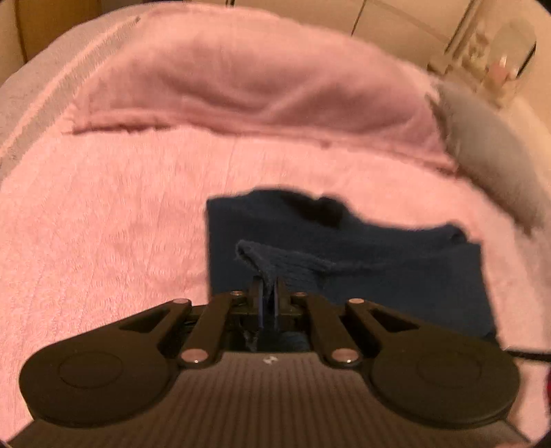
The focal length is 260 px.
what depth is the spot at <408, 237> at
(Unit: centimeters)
Roughly 27.0 centimeters from the viewpoint.

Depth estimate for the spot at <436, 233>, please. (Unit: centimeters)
Looks like 28.4 centimeters.

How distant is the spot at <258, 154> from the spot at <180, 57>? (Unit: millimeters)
Just about 185 millimeters.

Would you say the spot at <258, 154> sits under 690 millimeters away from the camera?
Yes.

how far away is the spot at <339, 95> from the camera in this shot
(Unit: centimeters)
It's 36.8 centimeters away.

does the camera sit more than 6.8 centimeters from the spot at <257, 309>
Yes.

